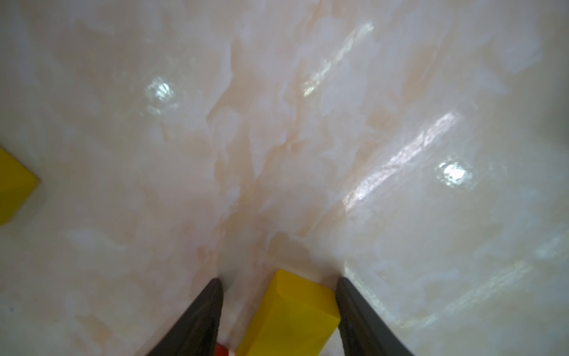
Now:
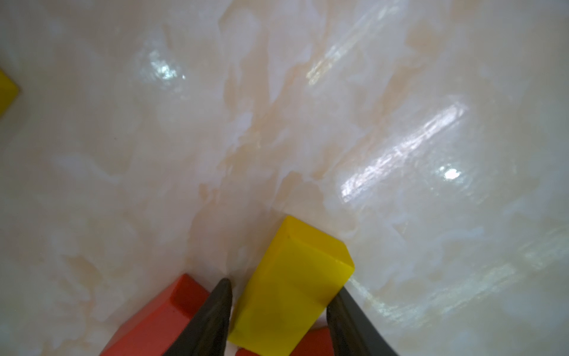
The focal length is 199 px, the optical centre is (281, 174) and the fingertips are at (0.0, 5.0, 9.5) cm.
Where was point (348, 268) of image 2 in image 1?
[335, 320]
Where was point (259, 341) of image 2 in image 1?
out of view
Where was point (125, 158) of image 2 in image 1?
[130, 230]
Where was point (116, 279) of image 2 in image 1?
[125, 333]
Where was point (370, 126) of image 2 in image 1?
[345, 190]
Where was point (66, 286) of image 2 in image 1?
[79, 342]
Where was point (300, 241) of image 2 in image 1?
[288, 299]
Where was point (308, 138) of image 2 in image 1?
[290, 204]
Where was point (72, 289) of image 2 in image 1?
[84, 344]
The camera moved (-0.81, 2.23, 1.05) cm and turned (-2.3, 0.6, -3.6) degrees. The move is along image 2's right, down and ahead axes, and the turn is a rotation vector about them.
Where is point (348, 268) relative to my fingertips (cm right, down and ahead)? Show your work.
Match in image 1: (335, 320)
Lens distortion: small, but non-square pixels can throw off triangulation
Estimated depth ≈ 7.8 cm
Right of the camera ≈ 2.7 cm
Down from the camera ≈ 3.5 cm
Offset = (right, down, depth) − fingertips = (2.7, 3.5, 7.8) − (0.0, 5.0, 9.5) = (2.7, -1.5, -1.7) cm
Between the fingers? no
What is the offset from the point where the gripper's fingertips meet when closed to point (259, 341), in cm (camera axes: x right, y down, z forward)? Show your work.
Match in image 1: out of view, so can't triangulate
Estimated depth ≈ 9.2 cm
Right of the camera ≈ -1.0 cm
Down from the camera ≈ 7.3 cm
Offset = (right, down, depth) − fingertips = (-1.0, 7.3, 9.2) − (0.0, 5.0, 9.5) = (-1.0, 2.3, -0.3) cm
Between the fingers? no
